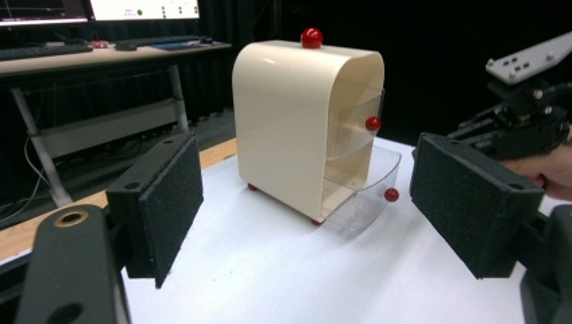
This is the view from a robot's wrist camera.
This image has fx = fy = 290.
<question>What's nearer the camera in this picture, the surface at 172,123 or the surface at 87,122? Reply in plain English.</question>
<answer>Closer: the surface at 87,122</answer>
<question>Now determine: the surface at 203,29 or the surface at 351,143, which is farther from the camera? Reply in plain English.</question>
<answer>The surface at 203,29 is more distant.</answer>
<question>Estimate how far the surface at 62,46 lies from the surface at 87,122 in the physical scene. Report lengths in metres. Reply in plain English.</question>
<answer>Roughly 0.42 meters in a straight line.</answer>
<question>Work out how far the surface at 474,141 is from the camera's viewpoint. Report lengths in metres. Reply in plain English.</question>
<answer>Its depth is about 0.31 meters.</answer>
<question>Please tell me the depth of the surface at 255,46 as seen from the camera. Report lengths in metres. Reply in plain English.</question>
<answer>Around 0.37 meters.</answer>
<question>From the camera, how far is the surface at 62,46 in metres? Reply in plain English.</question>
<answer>It's roughly 1.28 meters from the lens.</answer>
